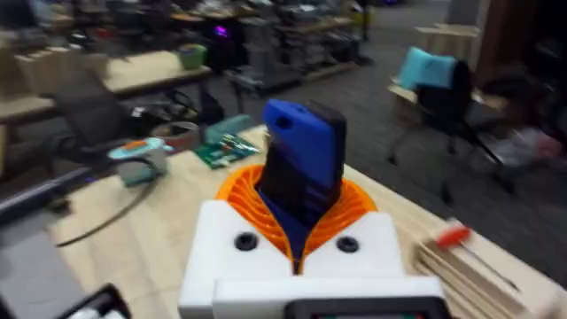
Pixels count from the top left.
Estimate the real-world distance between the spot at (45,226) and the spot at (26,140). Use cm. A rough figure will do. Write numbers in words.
three hundred thirty-eight centimetres

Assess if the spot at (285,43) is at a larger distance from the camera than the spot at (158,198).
yes

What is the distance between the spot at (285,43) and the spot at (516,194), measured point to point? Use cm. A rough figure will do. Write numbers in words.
three hundred sixty-eight centimetres

